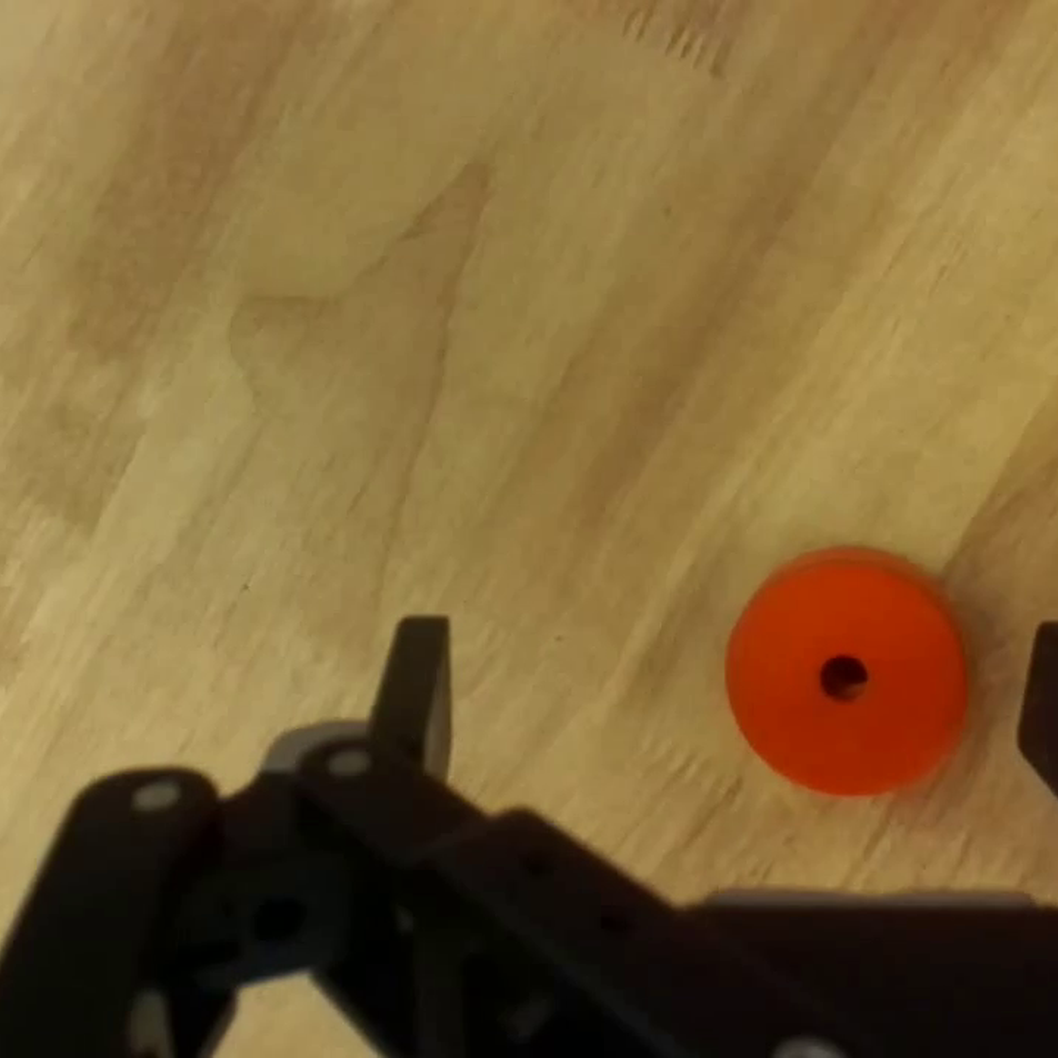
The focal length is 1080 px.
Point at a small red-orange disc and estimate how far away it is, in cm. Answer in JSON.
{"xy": [847, 666], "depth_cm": 17.5}
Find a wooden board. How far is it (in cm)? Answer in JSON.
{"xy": [240, 325], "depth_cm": 22.5}
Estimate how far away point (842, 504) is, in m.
0.188
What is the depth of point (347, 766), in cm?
11.4
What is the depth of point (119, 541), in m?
0.230
